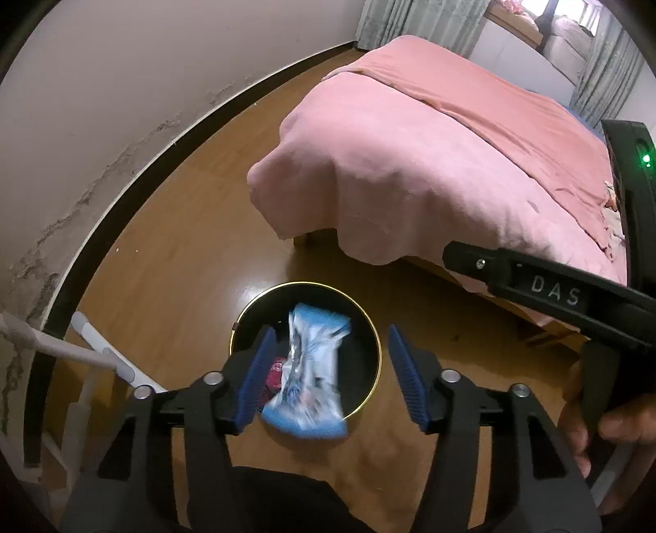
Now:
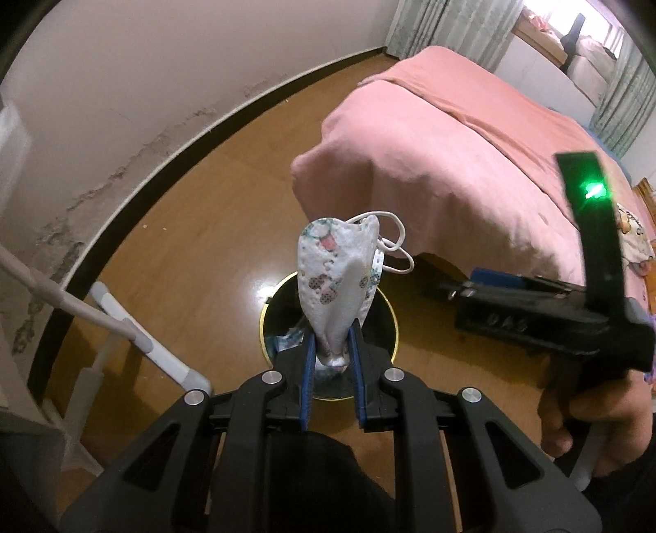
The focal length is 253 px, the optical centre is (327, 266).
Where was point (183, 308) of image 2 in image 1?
[161, 333]
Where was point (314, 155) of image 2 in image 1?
[269, 161]
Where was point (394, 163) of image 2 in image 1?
[359, 161]
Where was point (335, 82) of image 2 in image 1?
[304, 81]
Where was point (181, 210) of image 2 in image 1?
[152, 229]
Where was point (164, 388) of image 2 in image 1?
hidden
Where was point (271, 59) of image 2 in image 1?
[235, 63]
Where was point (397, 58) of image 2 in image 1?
[367, 51]
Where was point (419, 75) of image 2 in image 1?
[388, 64]
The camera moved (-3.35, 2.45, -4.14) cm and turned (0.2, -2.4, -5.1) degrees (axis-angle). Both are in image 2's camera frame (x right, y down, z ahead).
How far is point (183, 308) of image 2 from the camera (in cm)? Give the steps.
Match in image 1: (161, 333)
Lens distortion: too large to triangulate
Estimated depth ≈ 59.6 cm
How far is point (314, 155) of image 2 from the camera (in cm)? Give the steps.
Match in image 1: (269, 161)
Lens distortion: too large to triangulate
Estimated depth ≈ 38.7 cm
